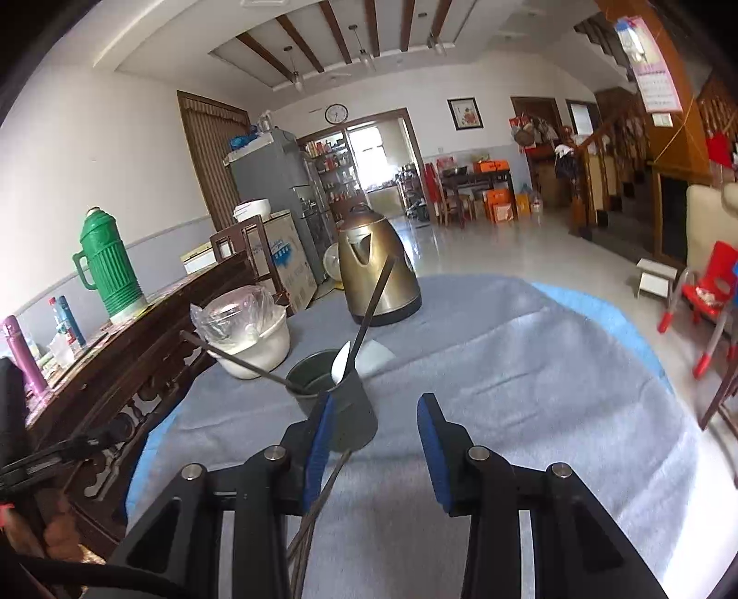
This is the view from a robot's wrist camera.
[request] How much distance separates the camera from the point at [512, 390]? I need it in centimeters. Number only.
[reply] 29.7
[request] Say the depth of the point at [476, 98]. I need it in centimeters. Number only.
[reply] 316.0
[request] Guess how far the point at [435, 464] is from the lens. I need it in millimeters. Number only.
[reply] 82
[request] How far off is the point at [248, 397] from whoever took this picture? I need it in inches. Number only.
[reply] 17.2
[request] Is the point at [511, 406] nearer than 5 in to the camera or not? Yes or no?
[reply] no
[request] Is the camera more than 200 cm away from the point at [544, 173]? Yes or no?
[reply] yes
